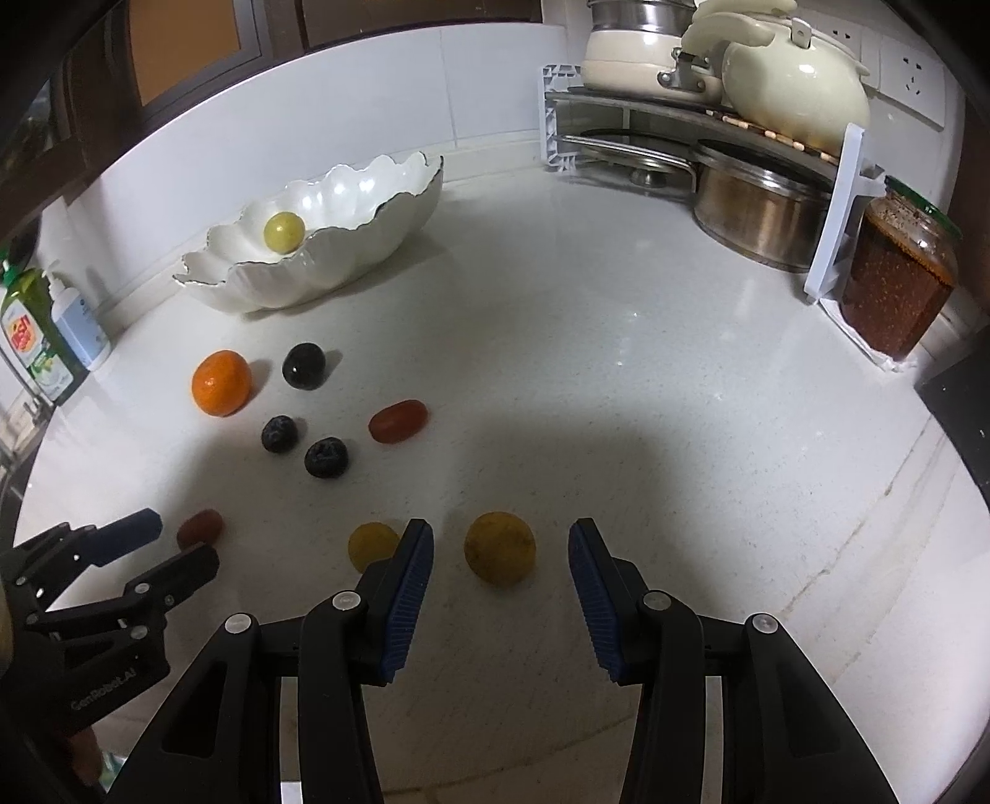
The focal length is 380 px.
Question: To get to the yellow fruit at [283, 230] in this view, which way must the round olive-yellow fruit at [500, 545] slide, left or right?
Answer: left

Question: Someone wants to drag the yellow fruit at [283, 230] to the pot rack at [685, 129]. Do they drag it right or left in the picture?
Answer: right

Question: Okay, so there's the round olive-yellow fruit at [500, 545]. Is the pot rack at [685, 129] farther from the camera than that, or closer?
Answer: farther

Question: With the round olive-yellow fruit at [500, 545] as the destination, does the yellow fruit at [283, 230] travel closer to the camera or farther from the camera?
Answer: closer

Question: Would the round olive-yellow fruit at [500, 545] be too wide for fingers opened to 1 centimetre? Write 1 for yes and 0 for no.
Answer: 1

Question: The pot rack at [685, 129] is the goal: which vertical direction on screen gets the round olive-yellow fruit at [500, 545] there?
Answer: up

